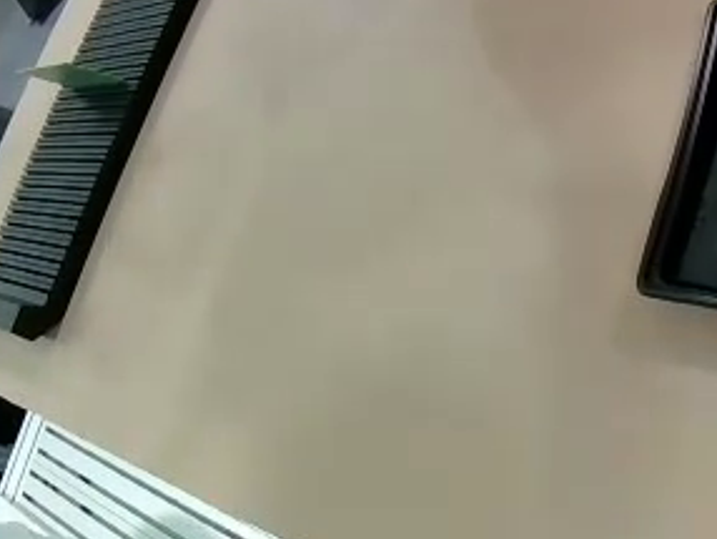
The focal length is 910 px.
Could you tell me how far apart the surface at (713, 184) and the surface at (635, 211) really are? Answer: 0.054 meters
Which one is less deep in the scene, the surface at (485, 282) or the surface at (713, 184)? Answer: The surface at (713, 184)
Let me know the depth of the surface at (633, 101). Answer: 0.542 meters
Camera distance of the surface at (394, 460)? Answer: 0.553 meters
